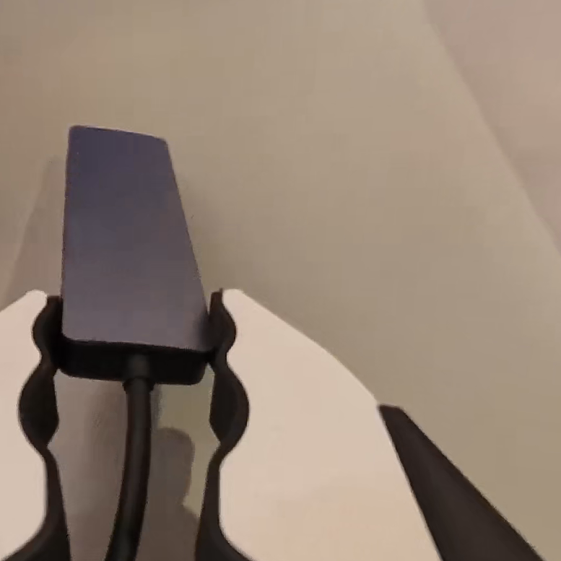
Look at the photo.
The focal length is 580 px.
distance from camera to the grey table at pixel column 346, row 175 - 23 cm
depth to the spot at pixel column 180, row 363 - 12 cm
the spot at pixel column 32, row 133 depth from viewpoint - 20 cm
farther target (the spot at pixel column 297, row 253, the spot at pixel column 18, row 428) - the spot at pixel column 297, row 253
